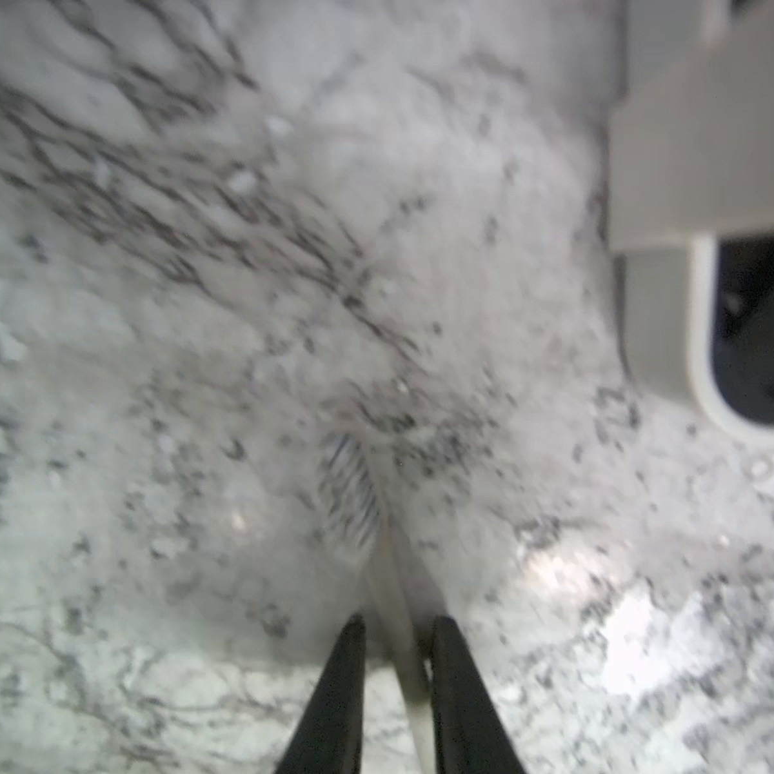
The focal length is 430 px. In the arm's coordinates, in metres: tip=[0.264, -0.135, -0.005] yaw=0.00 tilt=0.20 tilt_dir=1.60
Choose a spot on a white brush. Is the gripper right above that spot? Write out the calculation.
White brush: at (378, 555)
Spot straight below the gripper: (390, 639)
Gap right in the picture ≈ -0.002 m
Gap up in the picture ≈ 0.027 m
Picture right, in the arm's axes = (cos(yaw), sin(yaw)) = (cos(0.00), sin(0.00)) = (1.000, 0.000)
Picture up, in the arm's axes = (-sin(yaw), cos(yaw)) = (0.000, 1.000)
Move = gap right * picture right + gap up * picture up = -0.002 * (1.000, 0.000) + 0.027 * (0.000, 1.000) = (-0.002, 0.027) m
Goal = tip + move = (0.264, -0.135) + (-0.002, 0.027) = (0.262, -0.108) m
Length of the move = sqrt((-0.002)^2 + 0.027^2) = 0.027 m
Lined up (within 0.02 m)? 0.027 >= 0.02, so no
